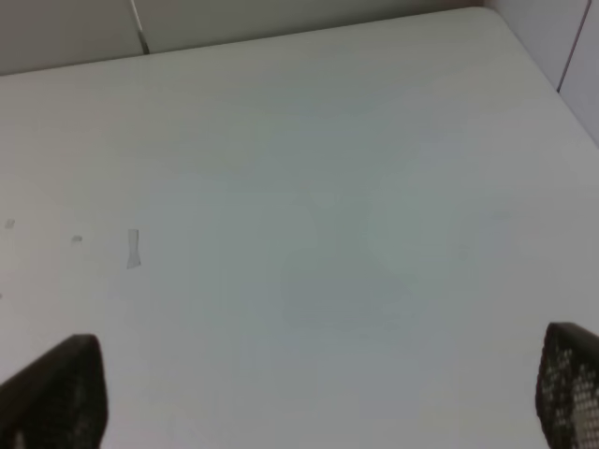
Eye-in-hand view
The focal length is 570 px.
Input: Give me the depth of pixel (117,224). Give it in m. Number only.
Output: 0.497
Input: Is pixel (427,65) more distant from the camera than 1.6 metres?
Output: No.
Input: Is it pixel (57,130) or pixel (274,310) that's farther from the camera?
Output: pixel (57,130)
